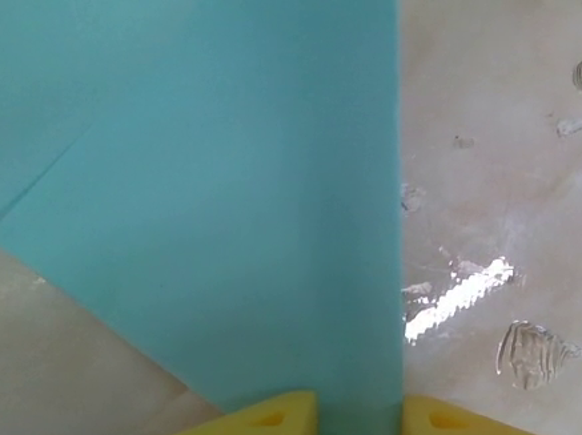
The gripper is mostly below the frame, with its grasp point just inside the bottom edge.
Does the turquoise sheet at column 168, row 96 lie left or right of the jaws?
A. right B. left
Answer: B. left
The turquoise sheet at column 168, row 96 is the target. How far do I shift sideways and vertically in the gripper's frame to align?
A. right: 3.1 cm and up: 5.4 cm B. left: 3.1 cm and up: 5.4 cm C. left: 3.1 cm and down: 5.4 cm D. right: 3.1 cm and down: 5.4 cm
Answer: B. left: 3.1 cm and up: 5.4 cm
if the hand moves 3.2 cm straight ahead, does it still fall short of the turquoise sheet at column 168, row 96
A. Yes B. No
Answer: B. No
